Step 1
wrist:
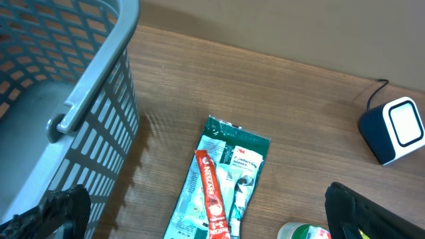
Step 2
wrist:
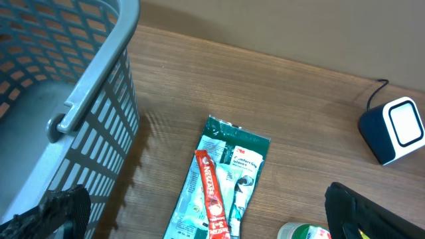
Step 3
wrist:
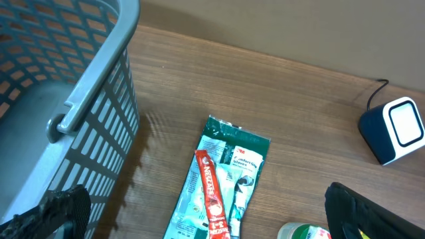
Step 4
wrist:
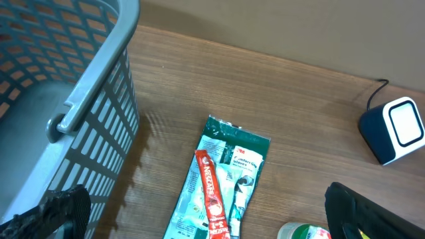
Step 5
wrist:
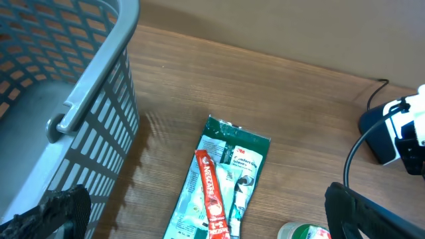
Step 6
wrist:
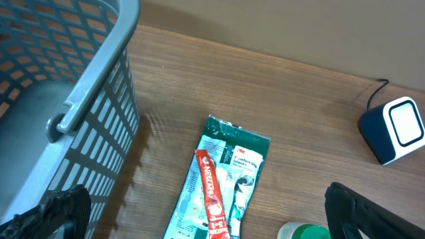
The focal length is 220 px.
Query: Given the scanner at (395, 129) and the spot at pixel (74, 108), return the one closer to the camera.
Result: spot at pixel (74, 108)
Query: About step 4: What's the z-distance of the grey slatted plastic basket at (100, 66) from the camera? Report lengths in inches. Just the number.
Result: 7.0
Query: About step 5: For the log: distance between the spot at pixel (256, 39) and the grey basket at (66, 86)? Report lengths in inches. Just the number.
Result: 17.2
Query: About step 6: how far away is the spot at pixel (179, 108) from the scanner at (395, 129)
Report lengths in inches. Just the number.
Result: 17.2
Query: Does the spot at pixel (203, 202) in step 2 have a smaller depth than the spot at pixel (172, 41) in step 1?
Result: yes
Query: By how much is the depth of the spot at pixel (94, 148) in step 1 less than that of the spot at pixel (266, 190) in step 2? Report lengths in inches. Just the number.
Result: 7.2
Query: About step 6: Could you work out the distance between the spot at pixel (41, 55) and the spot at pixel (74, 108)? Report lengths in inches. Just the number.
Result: 13.0
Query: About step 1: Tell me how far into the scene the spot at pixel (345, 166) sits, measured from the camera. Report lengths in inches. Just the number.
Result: 18.1
